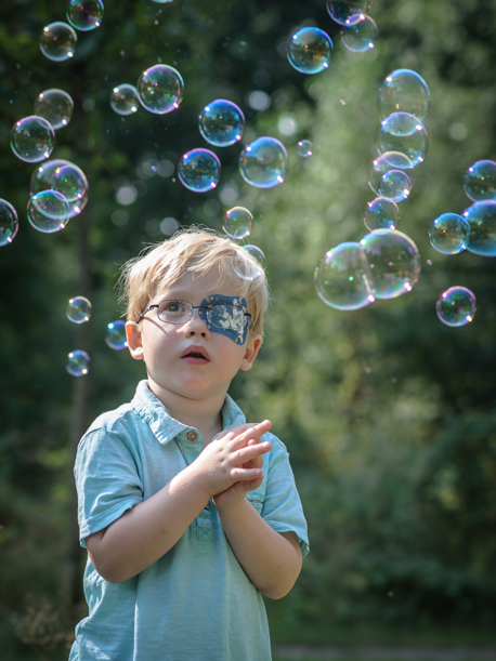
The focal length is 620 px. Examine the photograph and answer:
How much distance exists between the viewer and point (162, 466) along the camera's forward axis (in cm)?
142

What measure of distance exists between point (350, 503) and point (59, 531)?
322cm

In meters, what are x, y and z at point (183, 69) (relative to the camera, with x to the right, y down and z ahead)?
(-0.46, -1.86, 4.43)

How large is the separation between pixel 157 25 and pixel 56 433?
787 cm

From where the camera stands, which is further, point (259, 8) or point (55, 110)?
point (259, 8)

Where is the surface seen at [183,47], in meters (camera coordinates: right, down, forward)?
(-0.43, -1.89, 4.13)

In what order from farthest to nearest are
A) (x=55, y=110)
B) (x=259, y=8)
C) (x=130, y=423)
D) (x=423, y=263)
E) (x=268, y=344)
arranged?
1. (x=268, y=344)
2. (x=423, y=263)
3. (x=259, y=8)
4. (x=55, y=110)
5. (x=130, y=423)

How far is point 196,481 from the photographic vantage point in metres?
1.27

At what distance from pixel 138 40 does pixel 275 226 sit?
994 cm

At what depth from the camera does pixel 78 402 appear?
14.0 ft

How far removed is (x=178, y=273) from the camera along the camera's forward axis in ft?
5.07

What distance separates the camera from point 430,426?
30.7 ft

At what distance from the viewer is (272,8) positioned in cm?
655

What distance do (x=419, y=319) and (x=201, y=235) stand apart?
8.30 meters

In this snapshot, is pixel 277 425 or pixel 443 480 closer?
pixel 443 480

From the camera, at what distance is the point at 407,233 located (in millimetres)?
10195

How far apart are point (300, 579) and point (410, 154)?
533 centimetres

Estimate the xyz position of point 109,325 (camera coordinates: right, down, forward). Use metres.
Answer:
(-0.56, -0.02, 2.52)

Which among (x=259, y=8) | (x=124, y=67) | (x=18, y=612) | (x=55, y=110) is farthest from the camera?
(x=259, y=8)

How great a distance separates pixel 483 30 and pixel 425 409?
5591mm

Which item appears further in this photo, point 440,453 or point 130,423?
point 440,453

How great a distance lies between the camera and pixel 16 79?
12.8 ft

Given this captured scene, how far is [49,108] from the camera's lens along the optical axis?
320cm
